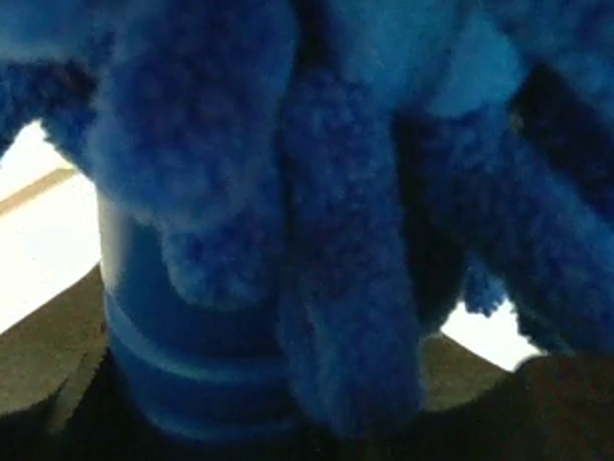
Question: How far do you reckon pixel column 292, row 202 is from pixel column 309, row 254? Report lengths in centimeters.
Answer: 0.4 centimeters.

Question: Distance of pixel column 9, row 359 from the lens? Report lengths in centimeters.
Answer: 8.1 centimeters.

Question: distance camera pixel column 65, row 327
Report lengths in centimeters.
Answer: 9.1 centimeters.

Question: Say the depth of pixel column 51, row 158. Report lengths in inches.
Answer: 13.5 inches.

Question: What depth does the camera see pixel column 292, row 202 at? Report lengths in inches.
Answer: 2.5 inches.

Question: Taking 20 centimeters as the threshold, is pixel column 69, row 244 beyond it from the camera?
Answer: Yes.

